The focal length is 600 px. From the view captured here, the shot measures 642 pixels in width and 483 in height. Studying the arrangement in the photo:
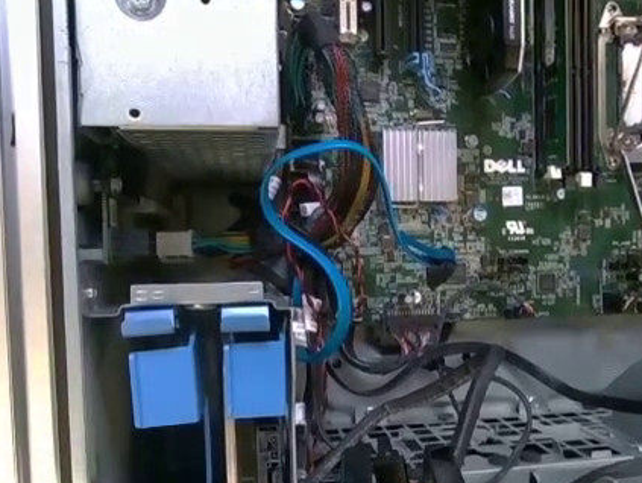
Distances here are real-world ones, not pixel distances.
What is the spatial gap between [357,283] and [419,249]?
0.041 m

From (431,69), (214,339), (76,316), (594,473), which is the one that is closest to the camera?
(76,316)

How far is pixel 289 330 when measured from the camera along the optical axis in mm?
211

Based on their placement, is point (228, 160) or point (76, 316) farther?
point (228, 160)

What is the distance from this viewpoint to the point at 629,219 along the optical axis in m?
0.373

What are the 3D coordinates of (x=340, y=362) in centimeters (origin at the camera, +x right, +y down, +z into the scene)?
(1.2, 7.2, 35.4)

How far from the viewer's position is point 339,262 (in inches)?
13.57

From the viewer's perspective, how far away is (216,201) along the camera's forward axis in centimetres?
33.6

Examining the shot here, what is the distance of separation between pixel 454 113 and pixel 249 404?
0.744 feet

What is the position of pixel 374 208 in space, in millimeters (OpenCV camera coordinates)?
(31, -18, 350)

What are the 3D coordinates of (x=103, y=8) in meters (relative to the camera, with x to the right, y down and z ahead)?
(-0.067, -0.072, 0.195)

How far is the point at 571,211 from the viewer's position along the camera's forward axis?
0.367 metres

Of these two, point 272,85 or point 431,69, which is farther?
point 431,69

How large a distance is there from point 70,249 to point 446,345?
0.234 metres

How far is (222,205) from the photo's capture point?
0.337 meters

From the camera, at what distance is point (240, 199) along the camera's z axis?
33.3cm

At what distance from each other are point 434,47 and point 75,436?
28.2 centimetres

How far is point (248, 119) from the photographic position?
0.200 metres

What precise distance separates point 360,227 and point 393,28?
0.381 feet

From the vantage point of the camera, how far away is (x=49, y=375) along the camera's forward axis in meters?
0.345

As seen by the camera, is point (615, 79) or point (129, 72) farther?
point (615, 79)

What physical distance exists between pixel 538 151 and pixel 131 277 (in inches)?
9.73

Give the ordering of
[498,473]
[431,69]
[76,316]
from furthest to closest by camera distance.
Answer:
1. [431,69]
2. [498,473]
3. [76,316]
